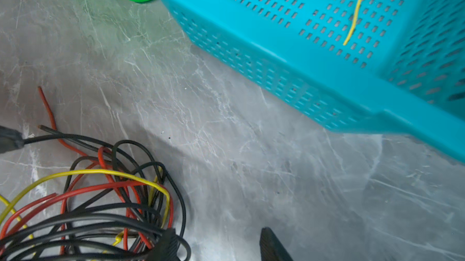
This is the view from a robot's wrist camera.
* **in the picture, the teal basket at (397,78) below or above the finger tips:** above
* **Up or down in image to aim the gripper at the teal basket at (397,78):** up
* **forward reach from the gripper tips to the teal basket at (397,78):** 9.7cm
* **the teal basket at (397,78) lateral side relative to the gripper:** right
